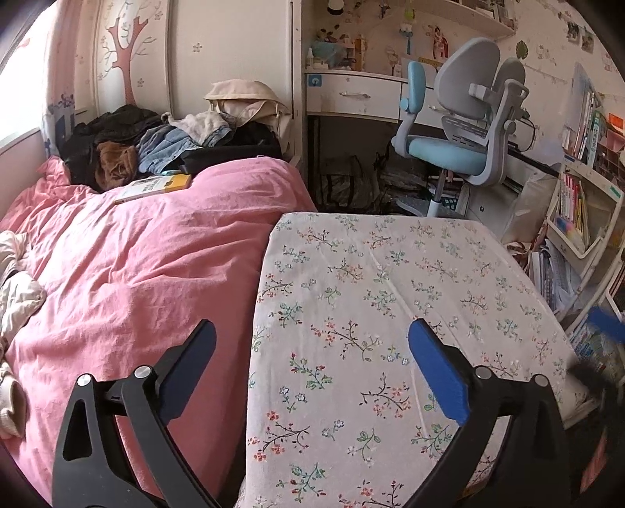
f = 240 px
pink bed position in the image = (137, 273)
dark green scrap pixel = not in this picture
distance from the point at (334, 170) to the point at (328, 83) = 23.0 inches
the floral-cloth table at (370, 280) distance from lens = 13.6 inches
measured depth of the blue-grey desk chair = 24.1 inches
